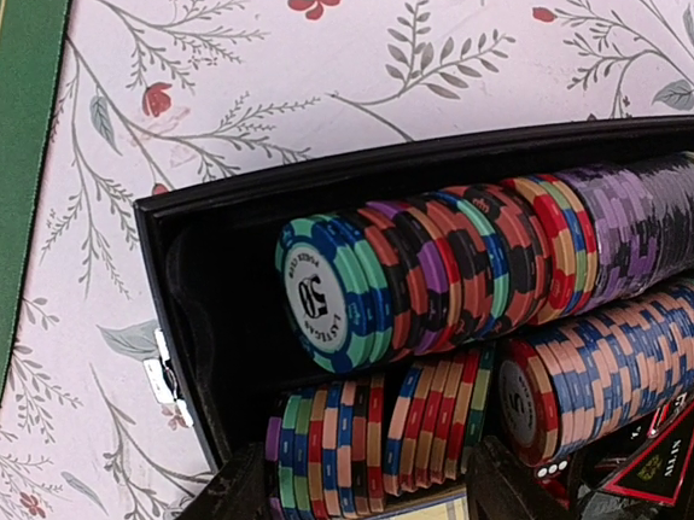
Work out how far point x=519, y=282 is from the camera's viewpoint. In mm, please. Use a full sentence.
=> Looking through the camera, point x=519, y=282 is about 86 mm away.
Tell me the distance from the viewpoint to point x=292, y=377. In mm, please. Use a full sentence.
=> The camera is separated from point x=292, y=377 by 105 mm.
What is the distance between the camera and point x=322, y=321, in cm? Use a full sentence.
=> The range from the camera to point x=322, y=321 is 9.9 cm.
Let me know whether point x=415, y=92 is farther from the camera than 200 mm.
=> No.
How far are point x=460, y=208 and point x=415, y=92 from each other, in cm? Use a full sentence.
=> A string stretched from point x=460, y=208 to point x=415, y=92 would measure 5.1 cm.
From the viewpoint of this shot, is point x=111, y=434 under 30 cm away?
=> Yes.
